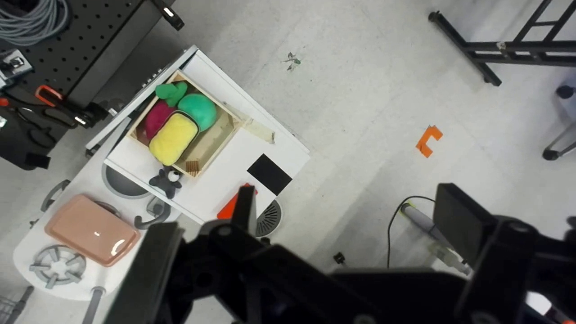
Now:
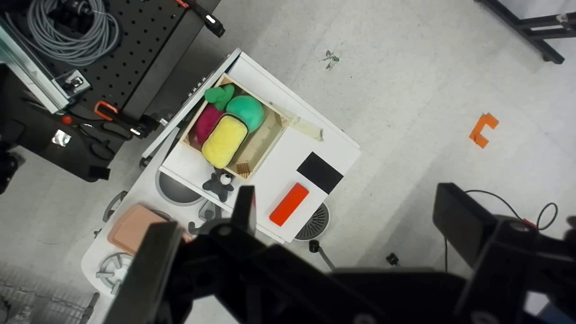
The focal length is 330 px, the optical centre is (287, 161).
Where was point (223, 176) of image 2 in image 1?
[171, 173]
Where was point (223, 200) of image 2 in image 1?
[170, 197]
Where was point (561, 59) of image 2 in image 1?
[499, 82]
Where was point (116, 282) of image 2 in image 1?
[53, 276]
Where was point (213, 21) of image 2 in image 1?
[171, 15]
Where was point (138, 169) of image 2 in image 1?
[84, 158]
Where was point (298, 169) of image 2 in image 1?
[248, 170]
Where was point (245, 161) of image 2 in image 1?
[195, 159]
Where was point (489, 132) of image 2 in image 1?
[433, 143]
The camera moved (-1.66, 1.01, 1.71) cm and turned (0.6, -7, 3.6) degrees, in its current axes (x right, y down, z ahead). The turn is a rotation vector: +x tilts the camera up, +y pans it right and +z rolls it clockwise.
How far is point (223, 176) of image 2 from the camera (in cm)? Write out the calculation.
In image 1: (171, 173)
Lens distortion: small
Corrected for the turn = (171, 173) rotated by (-0.6, 7, -3.6) degrees = (216, 182)
Shift in x = 216 - 223 = -7 px, too small to triangulate
Depth by eye ≈ 57.2 cm
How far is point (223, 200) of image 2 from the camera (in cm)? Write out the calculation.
In image 1: (170, 197)
Lens distortion: small
Corrected for the turn = (170, 197) rotated by (-0.6, 7, -3.6) degrees = (216, 205)
Shift in x = 216 - 223 = -7 px, too small to triangulate
Depth by eye ≈ 58.9 cm
